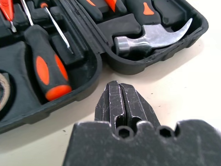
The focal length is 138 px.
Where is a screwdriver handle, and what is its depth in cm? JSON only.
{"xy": [48, 74], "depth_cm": 11.8}
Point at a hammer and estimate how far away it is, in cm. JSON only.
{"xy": [152, 36], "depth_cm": 15.3}
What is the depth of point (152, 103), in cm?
13.4
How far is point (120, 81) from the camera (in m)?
0.14
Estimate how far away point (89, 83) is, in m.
0.11
